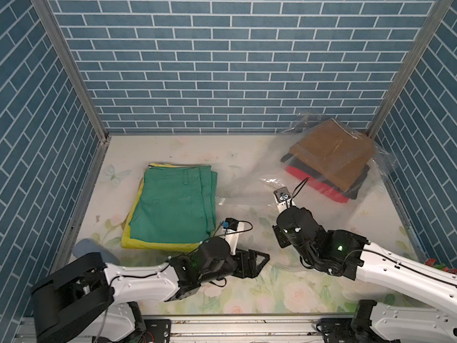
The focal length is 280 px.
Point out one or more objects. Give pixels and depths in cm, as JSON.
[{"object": "brown folded garment", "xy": [331, 149], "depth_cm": 107.6}]
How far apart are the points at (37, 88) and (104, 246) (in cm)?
52.8
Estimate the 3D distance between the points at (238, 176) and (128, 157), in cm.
45.8
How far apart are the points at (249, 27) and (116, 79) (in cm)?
52.6
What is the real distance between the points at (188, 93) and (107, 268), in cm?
77.2
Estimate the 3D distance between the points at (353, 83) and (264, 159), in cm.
44.5
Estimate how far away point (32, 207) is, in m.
0.814
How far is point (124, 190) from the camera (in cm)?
105.4
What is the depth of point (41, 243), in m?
0.859
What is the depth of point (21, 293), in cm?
77.6
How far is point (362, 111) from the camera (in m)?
1.189
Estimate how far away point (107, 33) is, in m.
0.925
